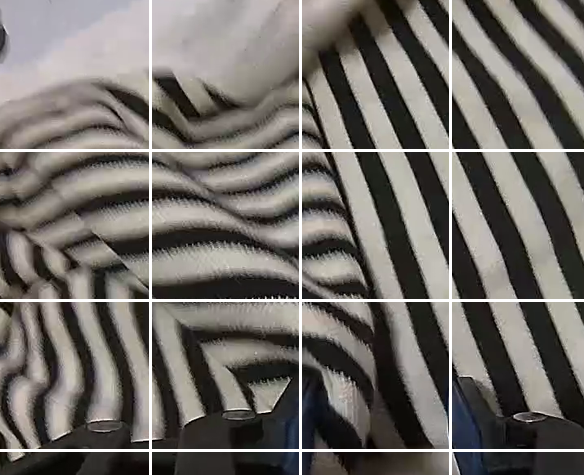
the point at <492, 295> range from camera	0.172 m.
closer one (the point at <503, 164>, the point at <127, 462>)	The point at <127, 462>.
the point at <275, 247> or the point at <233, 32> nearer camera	The point at <275, 247>.
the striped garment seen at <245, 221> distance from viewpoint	0.194 m.
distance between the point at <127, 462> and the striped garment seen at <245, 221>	0.114 m.
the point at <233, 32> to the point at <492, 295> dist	0.134 m.
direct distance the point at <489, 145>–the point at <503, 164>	0.009 m.
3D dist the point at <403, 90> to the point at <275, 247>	0.073 m.
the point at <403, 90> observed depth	0.208 m.
